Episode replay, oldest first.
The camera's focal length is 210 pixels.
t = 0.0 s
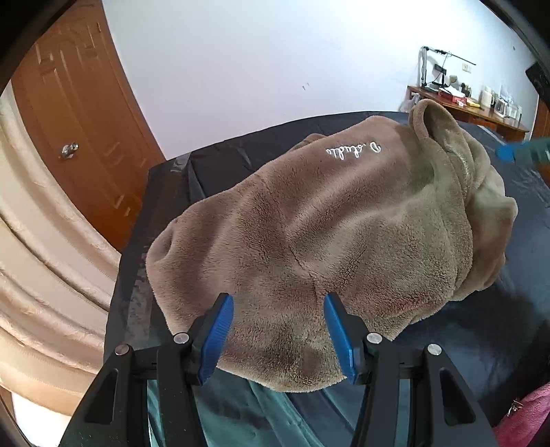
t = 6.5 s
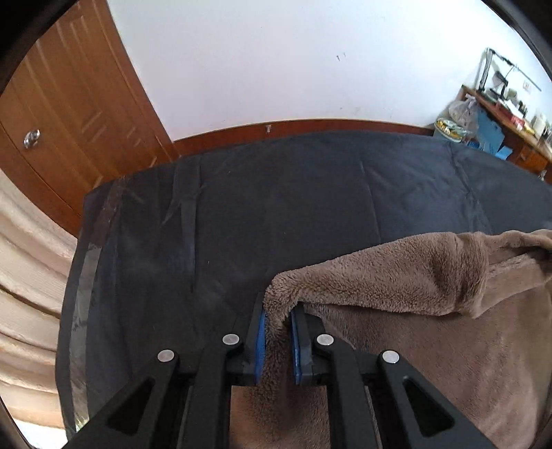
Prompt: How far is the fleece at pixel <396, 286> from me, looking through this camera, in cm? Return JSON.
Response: {"estimate_cm": 10.7}

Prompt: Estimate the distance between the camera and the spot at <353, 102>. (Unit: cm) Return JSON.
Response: {"estimate_cm": 107.1}

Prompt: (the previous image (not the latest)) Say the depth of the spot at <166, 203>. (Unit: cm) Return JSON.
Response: {"estimate_cm": 37.1}

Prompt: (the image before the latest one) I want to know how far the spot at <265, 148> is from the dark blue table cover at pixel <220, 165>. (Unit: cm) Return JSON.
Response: {"estimate_cm": 10.2}

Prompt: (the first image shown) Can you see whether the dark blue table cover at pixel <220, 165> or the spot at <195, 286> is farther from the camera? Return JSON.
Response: {"estimate": "dark blue table cover at pixel <220, 165>"}

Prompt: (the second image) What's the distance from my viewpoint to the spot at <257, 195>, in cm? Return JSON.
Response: {"estimate_cm": 19.7}

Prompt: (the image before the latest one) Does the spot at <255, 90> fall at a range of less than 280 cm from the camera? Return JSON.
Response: {"estimate": true}

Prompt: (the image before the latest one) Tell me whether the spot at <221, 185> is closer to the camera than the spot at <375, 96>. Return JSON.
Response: {"estimate": true}

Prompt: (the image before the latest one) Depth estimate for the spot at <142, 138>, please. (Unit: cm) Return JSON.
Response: {"estimate_cm": 112.5}

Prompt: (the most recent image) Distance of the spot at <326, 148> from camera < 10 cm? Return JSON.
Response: {"estimate": false}

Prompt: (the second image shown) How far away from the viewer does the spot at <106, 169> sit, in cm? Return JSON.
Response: {"estimate_cm": 73.6}

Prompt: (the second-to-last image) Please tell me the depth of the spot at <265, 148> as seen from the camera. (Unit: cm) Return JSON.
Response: {"estimate_cm": 42.1}

